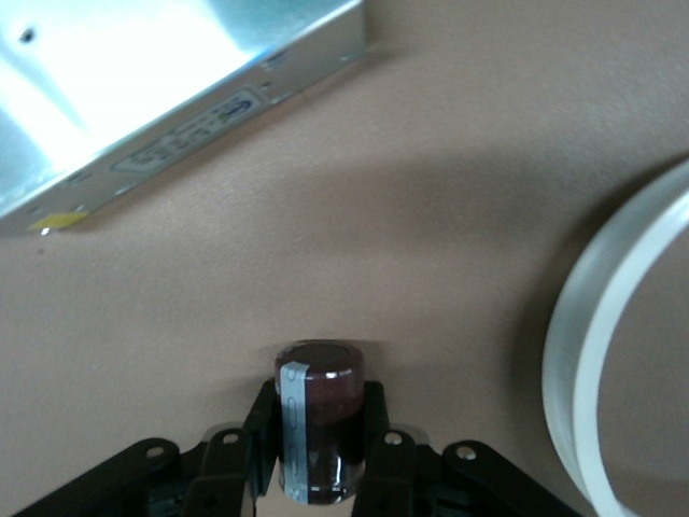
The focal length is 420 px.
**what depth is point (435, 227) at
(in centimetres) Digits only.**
14.6

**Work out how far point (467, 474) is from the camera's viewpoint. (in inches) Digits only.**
4.0

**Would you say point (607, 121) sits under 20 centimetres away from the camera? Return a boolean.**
True

